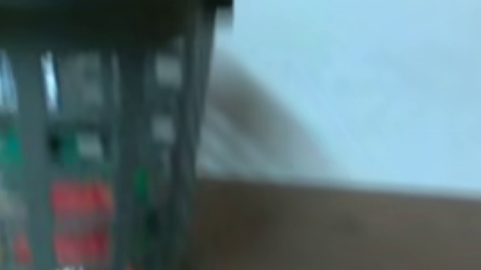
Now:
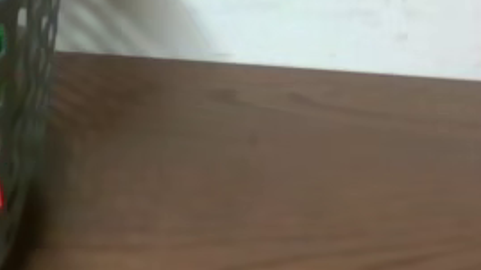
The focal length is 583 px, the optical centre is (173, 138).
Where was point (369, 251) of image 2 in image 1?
out of view
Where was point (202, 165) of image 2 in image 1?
out of view
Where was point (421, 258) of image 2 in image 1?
out of view
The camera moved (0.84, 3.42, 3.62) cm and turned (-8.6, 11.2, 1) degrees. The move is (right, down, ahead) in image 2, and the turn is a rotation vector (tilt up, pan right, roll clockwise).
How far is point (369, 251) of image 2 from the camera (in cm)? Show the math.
Same point in image 1: out of view, so can't triangulate
Depth ~ 38.5 cm
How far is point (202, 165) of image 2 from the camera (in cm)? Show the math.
Same point in image 1: out of view, so can't triangulate
Depth ~ 45.7 cm
